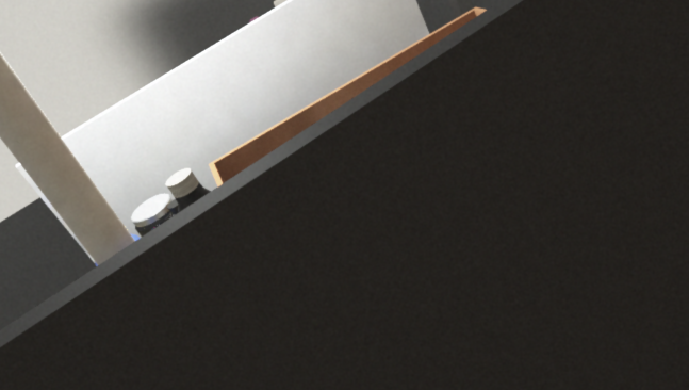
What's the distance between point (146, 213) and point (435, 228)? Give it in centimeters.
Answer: It comes to 84.6 centimetres.
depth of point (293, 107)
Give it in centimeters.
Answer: 158.9 centimetres or so.
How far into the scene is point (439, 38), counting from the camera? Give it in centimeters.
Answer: Roughly 125.7 centimetres.
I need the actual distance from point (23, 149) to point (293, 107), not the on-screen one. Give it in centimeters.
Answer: Somewhere around 78.4 centimetres.
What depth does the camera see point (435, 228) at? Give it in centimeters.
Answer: 44.3 centimetres, roughly.
